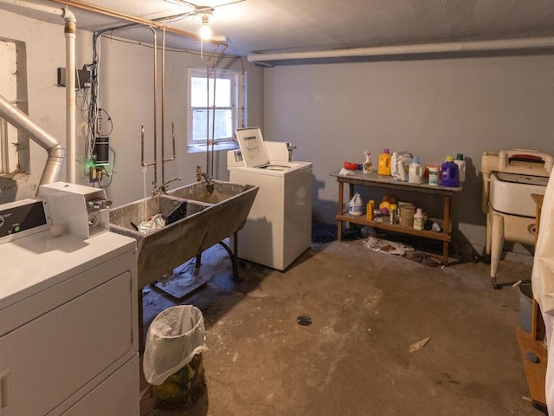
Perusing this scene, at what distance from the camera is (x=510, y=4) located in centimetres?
240

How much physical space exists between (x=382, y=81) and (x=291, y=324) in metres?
2.92

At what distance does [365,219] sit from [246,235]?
1.33m

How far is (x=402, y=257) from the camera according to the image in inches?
149

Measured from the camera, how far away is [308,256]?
378cm

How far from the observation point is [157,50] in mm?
3764

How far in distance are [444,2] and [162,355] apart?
261 cm

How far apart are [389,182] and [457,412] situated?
2.24 meters

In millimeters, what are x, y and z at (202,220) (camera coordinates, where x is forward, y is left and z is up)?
(2318, 458, -77)

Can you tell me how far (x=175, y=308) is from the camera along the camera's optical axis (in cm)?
206

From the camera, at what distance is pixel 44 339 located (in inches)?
46.3

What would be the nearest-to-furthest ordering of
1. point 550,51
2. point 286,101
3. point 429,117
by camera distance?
1. point 550,51
2. point 429,117
3. point 286,101

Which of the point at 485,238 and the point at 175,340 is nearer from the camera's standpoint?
the point at 175,340

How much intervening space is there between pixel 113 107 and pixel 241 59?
1.85m

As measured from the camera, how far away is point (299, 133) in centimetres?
485

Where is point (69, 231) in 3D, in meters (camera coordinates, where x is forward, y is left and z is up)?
(1.55, 0.85, -0.10)

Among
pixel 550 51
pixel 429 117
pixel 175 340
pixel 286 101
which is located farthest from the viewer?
pixel 286 101

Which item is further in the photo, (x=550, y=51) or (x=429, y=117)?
(x=429, y=117)

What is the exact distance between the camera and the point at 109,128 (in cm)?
339

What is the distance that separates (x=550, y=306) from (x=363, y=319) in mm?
1315

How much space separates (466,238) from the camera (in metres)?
3.97

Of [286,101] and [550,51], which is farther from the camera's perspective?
[286,101]

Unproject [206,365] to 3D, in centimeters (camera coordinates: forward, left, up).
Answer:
(219, 41, -91)
